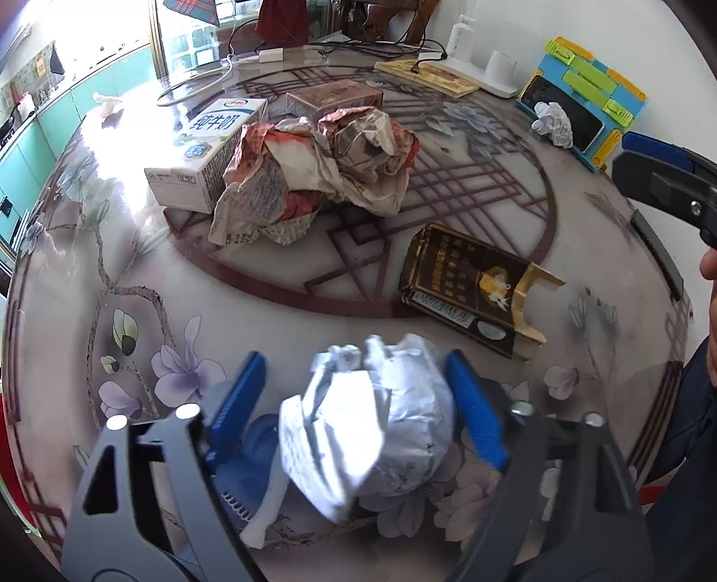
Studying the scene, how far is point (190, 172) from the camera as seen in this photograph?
0.136m

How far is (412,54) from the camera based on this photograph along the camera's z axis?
0.460 meters

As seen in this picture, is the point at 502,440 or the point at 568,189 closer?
the point at 502,440

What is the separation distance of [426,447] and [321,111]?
25.8cm

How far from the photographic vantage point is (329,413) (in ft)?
0.247

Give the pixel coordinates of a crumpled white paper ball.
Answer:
(371, 416)

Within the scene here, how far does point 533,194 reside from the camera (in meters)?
0.226

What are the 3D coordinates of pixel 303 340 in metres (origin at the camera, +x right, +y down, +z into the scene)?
(-0.027, 0.029, 0.134)

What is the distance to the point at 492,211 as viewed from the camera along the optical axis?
7.87 inches

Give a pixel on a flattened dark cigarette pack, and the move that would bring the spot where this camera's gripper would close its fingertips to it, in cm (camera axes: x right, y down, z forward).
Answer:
[474, 286], offset (6.5, -3.2, 1.2)

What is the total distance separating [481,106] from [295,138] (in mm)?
366

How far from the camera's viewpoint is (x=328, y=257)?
0.524ft

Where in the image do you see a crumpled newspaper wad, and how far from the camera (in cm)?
(323,165), 11.9 cm

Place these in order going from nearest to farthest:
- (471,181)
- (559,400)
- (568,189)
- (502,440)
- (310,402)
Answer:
(502,440) < (310,402) < (559,400) < (471,181) < (568,189)

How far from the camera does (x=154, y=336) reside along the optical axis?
12.2 cm

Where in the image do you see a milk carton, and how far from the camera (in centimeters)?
(206, 151), 14.5 centimeters

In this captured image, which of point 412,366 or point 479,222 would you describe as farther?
point 479,222

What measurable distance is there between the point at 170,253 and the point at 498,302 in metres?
0.203

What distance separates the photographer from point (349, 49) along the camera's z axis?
1.413ft

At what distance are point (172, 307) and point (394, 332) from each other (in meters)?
0.126

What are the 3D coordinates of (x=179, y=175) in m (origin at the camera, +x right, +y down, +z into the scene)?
(-0.111, -0.066, 0.138)
